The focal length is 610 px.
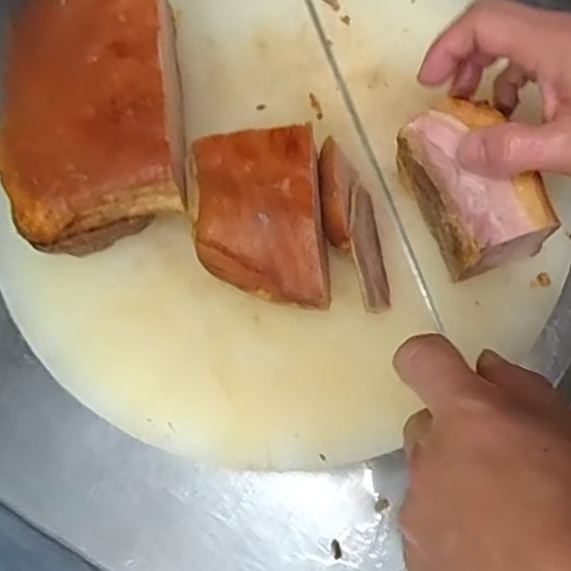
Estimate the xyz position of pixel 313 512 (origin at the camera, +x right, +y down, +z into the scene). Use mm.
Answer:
(21, 163, 436)

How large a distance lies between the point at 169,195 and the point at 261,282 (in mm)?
69

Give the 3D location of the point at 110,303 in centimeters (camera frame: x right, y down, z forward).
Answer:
(-9.9, 1.1, 37.1)

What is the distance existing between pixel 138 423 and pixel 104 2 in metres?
0.240

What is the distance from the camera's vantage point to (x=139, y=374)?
36.1 centimetres

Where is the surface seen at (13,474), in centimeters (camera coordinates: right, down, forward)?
(-18.8, 13.4, 46.2)

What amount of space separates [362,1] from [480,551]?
1.179 ft

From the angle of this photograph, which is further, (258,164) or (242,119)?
(242,119)

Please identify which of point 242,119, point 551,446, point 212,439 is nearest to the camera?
point 551,446

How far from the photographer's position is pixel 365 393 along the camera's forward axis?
35.0cm

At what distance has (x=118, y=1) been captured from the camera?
36.9cm

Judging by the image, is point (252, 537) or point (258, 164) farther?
point (252, 537)

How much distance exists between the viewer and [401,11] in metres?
0.413

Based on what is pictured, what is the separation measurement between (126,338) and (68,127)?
0.119 meters

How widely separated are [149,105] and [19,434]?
26.5 centimetres

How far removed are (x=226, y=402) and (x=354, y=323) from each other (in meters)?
0.086

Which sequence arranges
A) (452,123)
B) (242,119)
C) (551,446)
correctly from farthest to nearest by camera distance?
(242,119), (452,123), (551,446)

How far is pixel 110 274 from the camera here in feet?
1.230

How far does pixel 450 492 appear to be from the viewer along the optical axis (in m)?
0.210

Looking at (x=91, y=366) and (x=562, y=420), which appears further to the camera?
(x=91, y=366)

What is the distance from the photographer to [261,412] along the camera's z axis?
35.1 cm

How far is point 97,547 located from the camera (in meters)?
0.448

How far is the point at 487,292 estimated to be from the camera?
35.1cm
